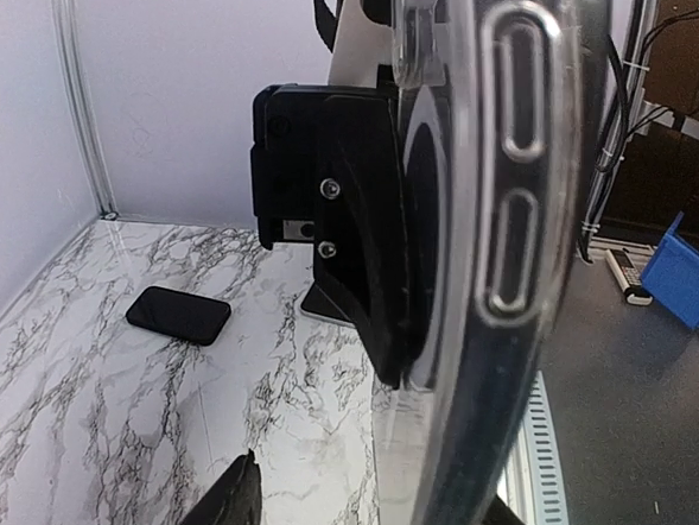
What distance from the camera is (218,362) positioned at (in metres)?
0.472

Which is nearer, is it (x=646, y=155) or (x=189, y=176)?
(x=189, y=176)

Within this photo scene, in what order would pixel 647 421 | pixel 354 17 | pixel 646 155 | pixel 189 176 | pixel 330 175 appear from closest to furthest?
pixel 330 175, pixel 354 17, pixel 647 421, pixel 189 176, pixel 646 155

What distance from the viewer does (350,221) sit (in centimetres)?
12.6

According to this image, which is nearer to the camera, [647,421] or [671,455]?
[671,455]

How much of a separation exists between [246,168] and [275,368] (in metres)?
0.417

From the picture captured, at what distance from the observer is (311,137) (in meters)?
0.128

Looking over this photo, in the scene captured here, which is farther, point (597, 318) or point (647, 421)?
point (597, 318)

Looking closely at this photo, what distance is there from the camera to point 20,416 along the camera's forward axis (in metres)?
0.369

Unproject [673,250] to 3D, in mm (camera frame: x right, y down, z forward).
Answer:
(523, -21, 502)

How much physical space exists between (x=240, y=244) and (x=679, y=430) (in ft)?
2.425

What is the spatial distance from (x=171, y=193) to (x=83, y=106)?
0.276 meters

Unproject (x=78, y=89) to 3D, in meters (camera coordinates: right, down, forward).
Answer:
(-0.551, -0.354, 0.638)

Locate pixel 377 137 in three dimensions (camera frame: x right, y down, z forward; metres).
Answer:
(0.007, -0.032, 0.098)

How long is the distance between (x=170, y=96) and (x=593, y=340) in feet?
2.718

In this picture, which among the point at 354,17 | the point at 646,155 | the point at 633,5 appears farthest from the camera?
the point at 646,155

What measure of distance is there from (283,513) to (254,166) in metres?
0.332

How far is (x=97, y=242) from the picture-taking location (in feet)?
2.210

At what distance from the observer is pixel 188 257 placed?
64.2 centimetres

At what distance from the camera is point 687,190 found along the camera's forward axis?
208.5 cm

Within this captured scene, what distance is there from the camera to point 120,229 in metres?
0.709

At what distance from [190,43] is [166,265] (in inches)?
15.39

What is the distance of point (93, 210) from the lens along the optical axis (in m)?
0.768
